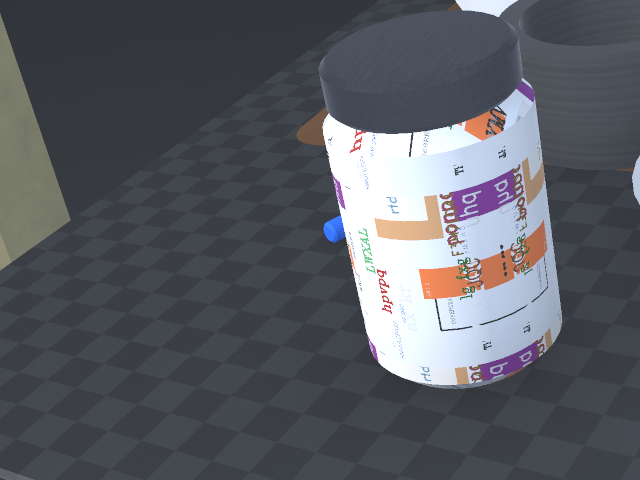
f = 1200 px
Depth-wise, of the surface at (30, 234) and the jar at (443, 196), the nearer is the jar at (443, 196).
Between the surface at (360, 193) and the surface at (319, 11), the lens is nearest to the surface at (360, 193).
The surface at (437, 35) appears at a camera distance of 341 millimeters.
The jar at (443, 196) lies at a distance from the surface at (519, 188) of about 24 millimeters.
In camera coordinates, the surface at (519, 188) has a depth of 335 millimeters.
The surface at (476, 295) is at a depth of 342 millimeters.
